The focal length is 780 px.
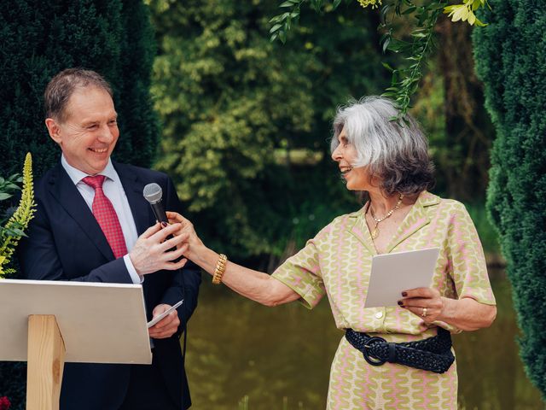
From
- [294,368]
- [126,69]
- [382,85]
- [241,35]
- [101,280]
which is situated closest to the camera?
[101,280]

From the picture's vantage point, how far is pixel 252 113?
1304cm

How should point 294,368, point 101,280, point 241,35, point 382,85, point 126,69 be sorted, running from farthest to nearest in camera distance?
point 382,85, point 241,35, point 294,368, point 126,69, point 101,280

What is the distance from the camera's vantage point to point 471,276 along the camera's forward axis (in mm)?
2646

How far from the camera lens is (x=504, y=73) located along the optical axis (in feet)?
13.0

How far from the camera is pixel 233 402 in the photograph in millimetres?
7504

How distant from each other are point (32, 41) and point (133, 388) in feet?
5.44

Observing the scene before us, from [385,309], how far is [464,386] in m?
5.51

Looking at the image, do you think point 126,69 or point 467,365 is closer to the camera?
point 126,69

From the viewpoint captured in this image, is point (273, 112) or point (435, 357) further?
point (273, 112)

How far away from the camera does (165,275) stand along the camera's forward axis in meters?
2.95

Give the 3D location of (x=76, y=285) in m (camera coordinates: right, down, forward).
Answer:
(-0.53, 0.22, 2.09)

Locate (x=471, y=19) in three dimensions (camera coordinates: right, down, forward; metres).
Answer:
(0.66, -0.62, 2.61)

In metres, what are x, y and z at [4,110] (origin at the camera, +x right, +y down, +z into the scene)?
(-1.20, -0.42, 3.47)

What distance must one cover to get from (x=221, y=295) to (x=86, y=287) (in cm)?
1026

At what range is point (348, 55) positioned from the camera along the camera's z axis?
15266mm

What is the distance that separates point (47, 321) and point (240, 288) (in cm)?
96

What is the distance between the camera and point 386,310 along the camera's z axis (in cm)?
273

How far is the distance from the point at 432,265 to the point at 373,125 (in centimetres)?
66

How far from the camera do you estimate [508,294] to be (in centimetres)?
1179

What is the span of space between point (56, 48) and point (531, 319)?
2.70m

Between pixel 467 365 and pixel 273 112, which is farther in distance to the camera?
pixel 273 112

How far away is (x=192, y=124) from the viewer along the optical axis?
13.2 m
